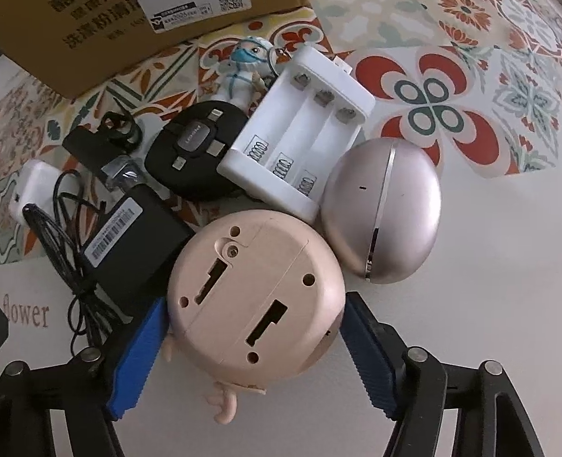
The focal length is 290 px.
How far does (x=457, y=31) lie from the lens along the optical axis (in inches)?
5.81

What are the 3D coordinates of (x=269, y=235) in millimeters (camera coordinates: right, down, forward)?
(-4, 3, 105)

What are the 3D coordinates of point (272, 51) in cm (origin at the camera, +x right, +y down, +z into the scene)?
(-0.3, -10.1, 14.3)

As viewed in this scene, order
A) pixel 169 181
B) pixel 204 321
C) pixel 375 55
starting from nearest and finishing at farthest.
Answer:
1. pixel 204 321
2. pixel 169 181
3. pixel 375 55

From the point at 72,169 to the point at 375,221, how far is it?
20.4cm

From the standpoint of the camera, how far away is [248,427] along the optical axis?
120 mm

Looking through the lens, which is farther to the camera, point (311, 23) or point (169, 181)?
point (311, 23)

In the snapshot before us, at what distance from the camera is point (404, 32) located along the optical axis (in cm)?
15.4

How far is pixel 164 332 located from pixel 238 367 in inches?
1.33

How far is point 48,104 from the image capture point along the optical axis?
0.21 meters

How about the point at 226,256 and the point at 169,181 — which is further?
the point at 169,181

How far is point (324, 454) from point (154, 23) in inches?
11.38

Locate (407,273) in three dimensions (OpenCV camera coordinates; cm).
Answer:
(5.1, 1.8, 10.7)

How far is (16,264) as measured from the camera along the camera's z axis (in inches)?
6.78

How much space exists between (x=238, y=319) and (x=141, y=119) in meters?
0.15

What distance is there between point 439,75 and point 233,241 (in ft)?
0.53

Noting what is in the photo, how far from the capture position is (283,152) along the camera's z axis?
124 millimetres

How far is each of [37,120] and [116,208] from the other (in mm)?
231

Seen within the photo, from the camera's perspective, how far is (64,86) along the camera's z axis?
17.6 centimetres

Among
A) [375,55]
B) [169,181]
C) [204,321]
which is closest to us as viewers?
[204,321]

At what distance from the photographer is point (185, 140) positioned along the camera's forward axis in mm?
128

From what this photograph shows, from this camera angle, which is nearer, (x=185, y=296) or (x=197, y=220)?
(x=185, y=296)

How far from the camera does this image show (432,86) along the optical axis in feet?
0.47
